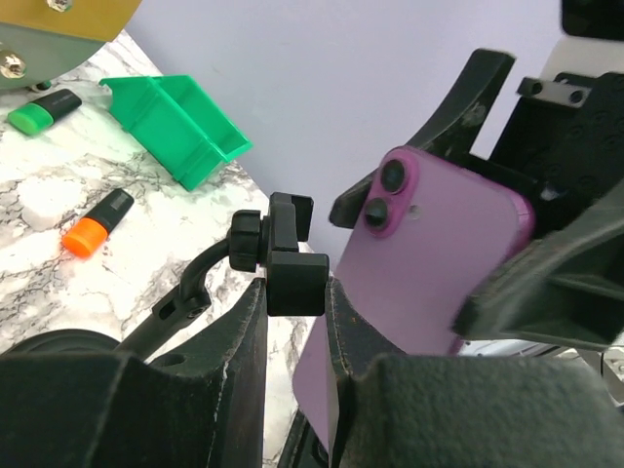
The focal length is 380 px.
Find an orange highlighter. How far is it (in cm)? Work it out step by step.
Position in the image: (83, 239)
Opposite edges: (88, 212), (109, 233)
Size in the image = sqrt((109 - 88)^2 + (233 - 212)^2) = 30 px
Actual size ≈ 2.7 cm
Depth = focal length * actual size / size in the image = 380 * 2.7 / 30 = 34.2 cm
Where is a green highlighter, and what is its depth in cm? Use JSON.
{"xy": [40, 114], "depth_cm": 37.7}
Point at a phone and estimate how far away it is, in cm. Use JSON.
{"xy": [436, 228], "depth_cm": 14.5}
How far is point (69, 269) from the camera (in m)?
0.323
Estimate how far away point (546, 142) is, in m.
0.190
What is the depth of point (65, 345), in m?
0.274
